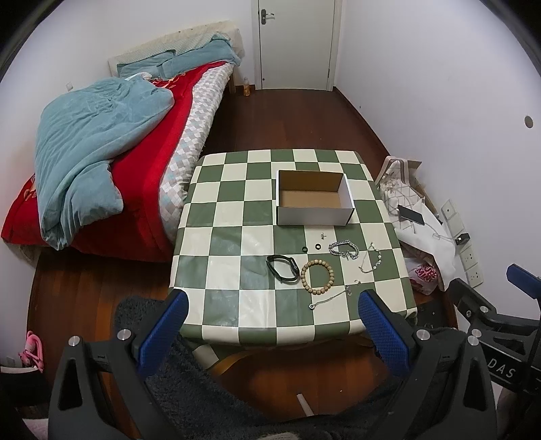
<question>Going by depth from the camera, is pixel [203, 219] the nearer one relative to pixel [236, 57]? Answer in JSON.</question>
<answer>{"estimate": true}</answer>
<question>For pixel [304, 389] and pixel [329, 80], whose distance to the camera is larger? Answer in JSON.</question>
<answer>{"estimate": "pixel [329, 80]"}</answer>
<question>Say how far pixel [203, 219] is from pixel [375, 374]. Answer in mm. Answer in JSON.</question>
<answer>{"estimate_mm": 883}</answer>
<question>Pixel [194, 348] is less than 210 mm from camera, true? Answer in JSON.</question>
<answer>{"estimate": false}</answer>
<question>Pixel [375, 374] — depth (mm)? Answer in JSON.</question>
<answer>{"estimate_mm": 624}</answer>
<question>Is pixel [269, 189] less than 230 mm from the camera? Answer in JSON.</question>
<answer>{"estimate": false}</answer>
